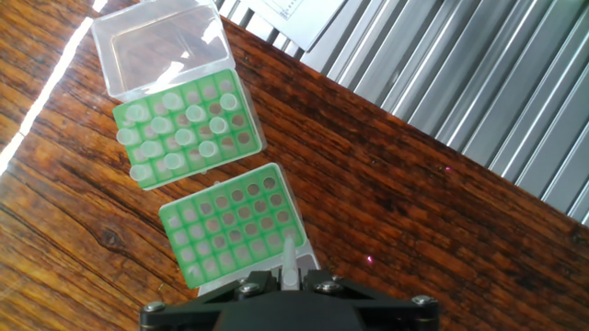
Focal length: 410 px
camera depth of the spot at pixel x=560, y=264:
53.1 cm
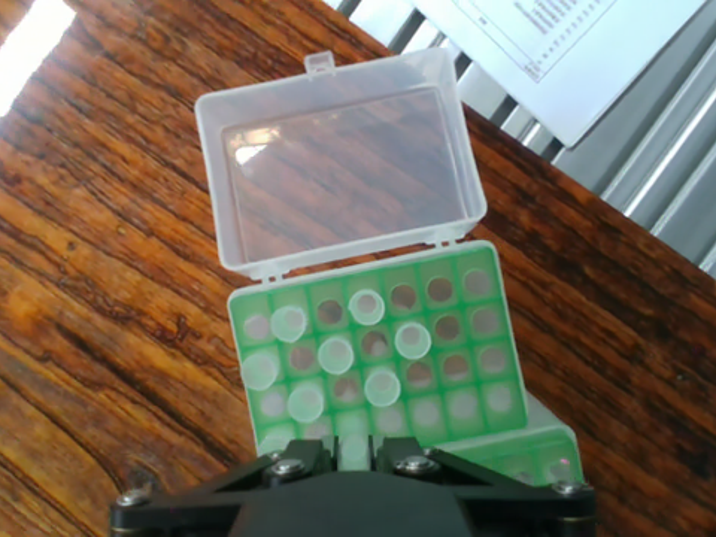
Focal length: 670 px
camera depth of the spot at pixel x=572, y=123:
42.6 cm
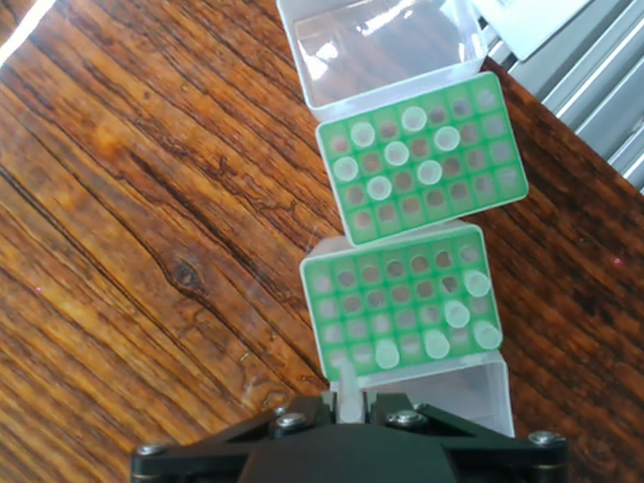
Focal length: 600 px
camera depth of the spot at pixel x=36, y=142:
54.3 cm
